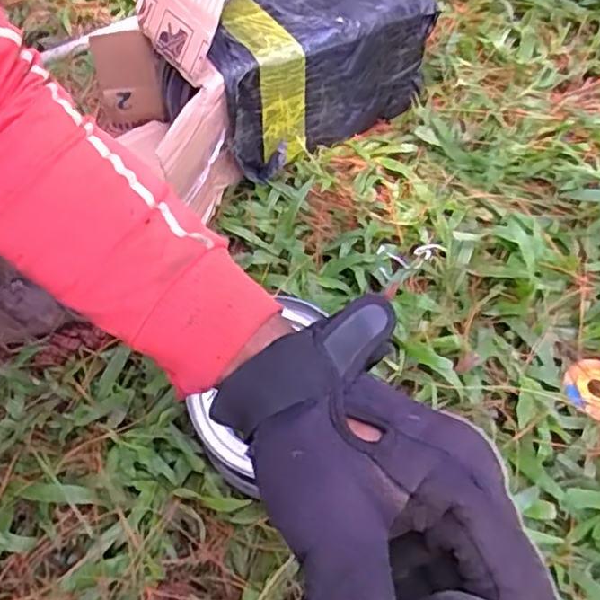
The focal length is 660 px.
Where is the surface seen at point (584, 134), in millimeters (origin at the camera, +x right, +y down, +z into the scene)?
(294, -176, 695)

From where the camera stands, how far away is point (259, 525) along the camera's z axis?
0.499 m

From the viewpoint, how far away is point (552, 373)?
566 mm

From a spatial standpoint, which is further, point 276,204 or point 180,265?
point 276,204

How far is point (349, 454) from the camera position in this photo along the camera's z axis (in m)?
0.278

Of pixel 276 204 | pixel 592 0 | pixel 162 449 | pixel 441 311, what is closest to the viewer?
pixel 162 449

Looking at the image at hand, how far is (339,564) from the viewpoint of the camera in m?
0.269

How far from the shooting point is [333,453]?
0.916 feet

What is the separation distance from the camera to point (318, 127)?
2.279ft

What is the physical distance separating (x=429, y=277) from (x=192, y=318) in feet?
1.104

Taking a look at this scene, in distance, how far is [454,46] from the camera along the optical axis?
0.772 m

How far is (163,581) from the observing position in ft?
1.570

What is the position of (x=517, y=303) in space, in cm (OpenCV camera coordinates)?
(18.4, -0.1, 58.6)

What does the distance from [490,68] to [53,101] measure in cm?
57.8

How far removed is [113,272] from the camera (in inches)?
12.80

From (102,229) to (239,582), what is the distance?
0.281m

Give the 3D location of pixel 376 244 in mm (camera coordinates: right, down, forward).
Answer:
(70, -54, 621)

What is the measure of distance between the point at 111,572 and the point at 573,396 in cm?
37.4

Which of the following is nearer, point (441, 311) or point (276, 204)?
point (441, 311)

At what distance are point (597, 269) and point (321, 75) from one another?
1.026ft

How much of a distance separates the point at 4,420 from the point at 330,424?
0.361 meters

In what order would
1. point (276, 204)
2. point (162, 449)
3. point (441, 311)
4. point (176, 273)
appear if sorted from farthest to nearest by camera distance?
1. point (276, 204)
2. point (441, 311)
3. point (162, 449)
4. point (176, 273)

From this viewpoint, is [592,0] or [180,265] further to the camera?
[592,0]
